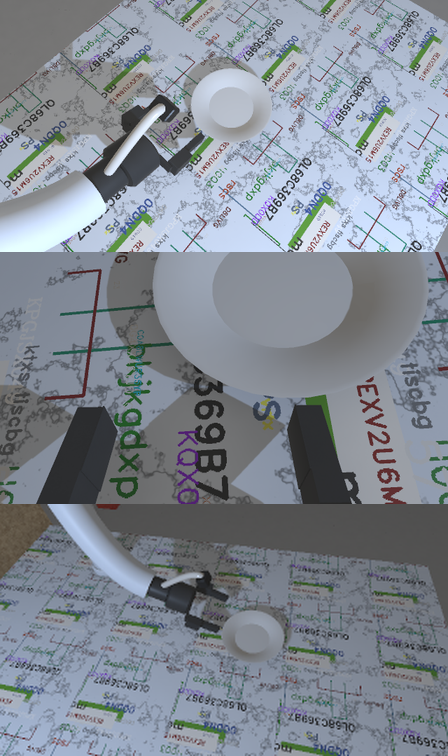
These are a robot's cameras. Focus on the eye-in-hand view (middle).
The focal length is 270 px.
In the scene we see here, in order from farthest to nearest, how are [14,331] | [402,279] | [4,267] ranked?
[4,267] → [14,331] → [402,279]

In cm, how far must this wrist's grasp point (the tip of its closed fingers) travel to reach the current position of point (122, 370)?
6.5

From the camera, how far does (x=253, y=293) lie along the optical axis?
17.3cm

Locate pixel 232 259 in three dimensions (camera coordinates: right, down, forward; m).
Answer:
(0.005, -0.079, 0.184)

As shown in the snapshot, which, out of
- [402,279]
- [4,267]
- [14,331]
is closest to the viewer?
[402,279]

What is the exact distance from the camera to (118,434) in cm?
15.2

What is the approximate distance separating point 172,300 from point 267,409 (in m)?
0.084

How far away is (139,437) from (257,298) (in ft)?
0.356

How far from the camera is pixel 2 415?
16.2 centimetres

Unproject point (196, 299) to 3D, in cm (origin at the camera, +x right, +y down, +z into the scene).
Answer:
(-1.7, -4.8, 16.9)

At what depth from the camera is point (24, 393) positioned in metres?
0.166

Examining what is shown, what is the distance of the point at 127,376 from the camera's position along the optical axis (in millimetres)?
164

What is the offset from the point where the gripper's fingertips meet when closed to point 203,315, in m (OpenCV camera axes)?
(-0.002, -0.057, 0.033)

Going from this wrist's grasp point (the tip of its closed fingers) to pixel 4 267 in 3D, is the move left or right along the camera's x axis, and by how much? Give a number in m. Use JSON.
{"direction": "left", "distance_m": 0.152}

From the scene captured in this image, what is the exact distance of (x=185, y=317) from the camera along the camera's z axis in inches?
6.29

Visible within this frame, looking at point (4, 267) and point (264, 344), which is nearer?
point (264, 344)

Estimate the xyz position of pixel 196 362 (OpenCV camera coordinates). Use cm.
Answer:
(-1.4, -0.8, 14.4)

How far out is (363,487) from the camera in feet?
0.438

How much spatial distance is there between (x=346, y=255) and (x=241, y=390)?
11.1cm

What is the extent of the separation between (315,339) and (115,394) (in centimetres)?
12.1

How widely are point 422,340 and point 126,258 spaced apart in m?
0.199

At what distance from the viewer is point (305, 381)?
138 millimetres

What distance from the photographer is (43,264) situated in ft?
0.659

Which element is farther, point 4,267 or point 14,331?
point 4,267

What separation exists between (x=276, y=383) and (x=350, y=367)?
0.038 meters
